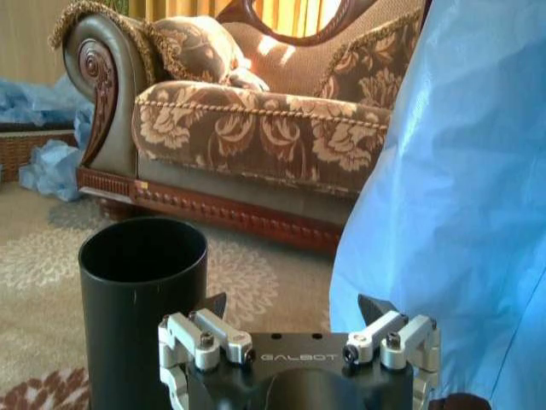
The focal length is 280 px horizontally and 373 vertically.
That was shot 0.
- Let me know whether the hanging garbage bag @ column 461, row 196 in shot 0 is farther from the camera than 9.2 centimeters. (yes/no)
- Yes.
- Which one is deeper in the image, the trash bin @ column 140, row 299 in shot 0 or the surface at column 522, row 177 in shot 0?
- Of the surface at column 522, row 177 in shot 0 and the trash bin @ column 140, row 299 in shot 0, the camera is farther from the trash bin @ column 140, row 299 in shot 0.
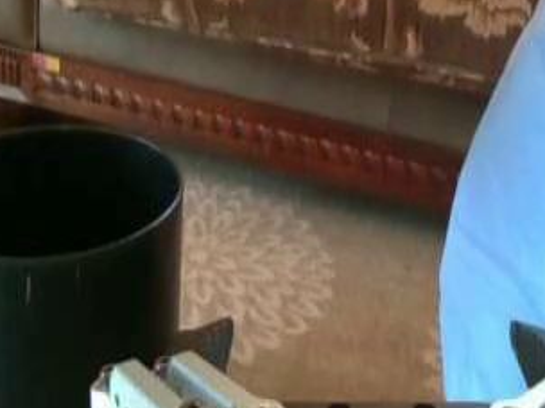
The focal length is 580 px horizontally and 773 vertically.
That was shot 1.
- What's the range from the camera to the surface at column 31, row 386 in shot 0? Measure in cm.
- From where the picture was taken, the surface at column 31, row 386 in shot 0 is about 56.6 centimeters away.
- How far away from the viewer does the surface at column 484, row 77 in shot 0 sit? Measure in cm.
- Along the camera's viewing axis, the surface at column 484, row 77 in shot 0 is 19.4 centimeters out.
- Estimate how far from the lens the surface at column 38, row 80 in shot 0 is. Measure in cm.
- The estimated depth of the surface at column 38, row 80 in shot 0 from the camera is 225.0 centimeters.
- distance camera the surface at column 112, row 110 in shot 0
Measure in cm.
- The surface at column 112, row 110 in shot 0 is at a depth of 105.5 centimeters.
